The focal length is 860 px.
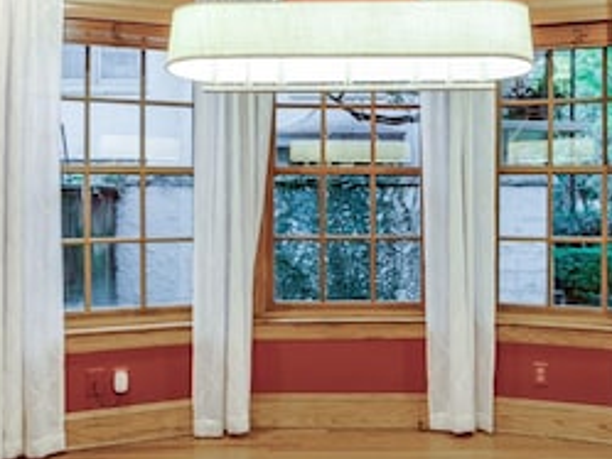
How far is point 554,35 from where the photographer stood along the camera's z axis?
4511 millimetres

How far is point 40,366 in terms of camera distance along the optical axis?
4.22 meters

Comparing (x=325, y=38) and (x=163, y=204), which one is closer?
(x=325, y=38)

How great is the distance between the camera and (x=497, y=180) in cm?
461

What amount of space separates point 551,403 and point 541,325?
42cm

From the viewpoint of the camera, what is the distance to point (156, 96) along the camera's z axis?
466cm

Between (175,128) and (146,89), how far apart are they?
26cm

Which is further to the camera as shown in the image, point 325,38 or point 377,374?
point 377,374

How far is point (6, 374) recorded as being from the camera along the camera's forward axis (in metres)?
4.15

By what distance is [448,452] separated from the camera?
4.21m

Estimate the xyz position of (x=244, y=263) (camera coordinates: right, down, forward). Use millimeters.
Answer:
(-314, 179, 4536)

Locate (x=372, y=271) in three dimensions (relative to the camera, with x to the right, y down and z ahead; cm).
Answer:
(38, 23, 483)

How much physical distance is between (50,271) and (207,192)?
862 millimetres

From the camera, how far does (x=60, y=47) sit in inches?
168

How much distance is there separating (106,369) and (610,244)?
8.83ft

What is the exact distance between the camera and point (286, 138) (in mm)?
4824

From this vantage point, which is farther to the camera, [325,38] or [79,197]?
[79,197]

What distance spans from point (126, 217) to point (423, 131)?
5.39 ft

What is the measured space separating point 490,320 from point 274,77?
2.36 metres

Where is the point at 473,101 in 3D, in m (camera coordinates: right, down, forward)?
(0.87, -0.67, 4.46)

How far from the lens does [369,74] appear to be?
2.61 m
